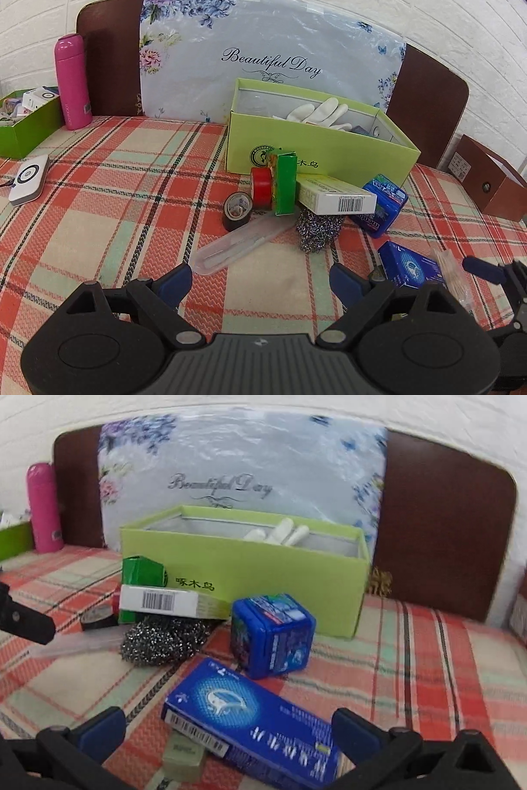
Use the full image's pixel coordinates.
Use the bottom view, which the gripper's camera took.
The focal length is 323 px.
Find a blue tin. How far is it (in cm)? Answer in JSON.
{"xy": [272, 634], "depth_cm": 24.6}
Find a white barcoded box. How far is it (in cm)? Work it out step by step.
Pixel: (170, 602)
Opposite edges: (173, 616), (175, 588)
Apparent size = √((175 - 173)² + (616 - 588)²) = 28 px
Physical size ≈ 2.0 cm
Distance = focal length × physical size / apparent size = 323 × 2.0 / 28 = 23.1 cm
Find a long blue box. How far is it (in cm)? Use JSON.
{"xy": [257, 727], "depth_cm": 18.3}
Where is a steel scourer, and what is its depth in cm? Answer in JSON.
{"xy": [161, 641], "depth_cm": 26.4}
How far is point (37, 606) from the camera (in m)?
0.368
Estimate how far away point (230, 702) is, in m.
0.193
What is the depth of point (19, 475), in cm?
63.8
